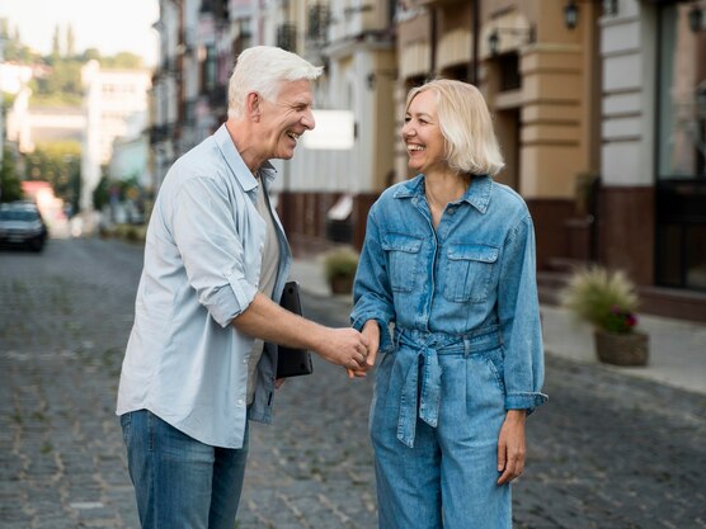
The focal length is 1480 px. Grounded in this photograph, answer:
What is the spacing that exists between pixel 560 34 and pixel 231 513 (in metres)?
20.9

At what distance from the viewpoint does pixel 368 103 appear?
123ft

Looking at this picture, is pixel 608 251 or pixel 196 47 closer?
pixel 608 251

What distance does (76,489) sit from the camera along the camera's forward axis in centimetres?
793

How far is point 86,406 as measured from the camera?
1120 cm

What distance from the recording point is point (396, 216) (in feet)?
14.3

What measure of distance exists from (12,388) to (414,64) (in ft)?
69.8

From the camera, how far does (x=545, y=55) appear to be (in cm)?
2435

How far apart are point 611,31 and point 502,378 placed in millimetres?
18456

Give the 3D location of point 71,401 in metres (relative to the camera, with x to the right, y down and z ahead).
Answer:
(-2.18, 1.06, 11.50)

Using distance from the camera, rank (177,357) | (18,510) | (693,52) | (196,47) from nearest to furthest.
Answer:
(177,357), (18,510), (693,52), (196,47)

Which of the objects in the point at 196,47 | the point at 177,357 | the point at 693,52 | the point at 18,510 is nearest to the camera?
the point at 177,357

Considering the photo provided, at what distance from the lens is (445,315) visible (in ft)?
13.8

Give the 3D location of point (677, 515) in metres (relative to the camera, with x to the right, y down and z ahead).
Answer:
(1.65, 1.28, 7.58)

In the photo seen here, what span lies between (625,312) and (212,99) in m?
51.8

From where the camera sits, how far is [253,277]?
405 cm

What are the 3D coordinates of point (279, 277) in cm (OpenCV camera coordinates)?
(-21, 4, 429)

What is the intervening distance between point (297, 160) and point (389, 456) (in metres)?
42.1

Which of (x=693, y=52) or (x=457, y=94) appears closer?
(x=457, y=94)

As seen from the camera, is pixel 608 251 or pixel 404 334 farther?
pixel 608 251

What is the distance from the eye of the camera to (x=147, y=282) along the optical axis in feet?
13.4

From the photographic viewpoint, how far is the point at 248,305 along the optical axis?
3.91 metres

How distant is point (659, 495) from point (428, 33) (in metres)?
23.9
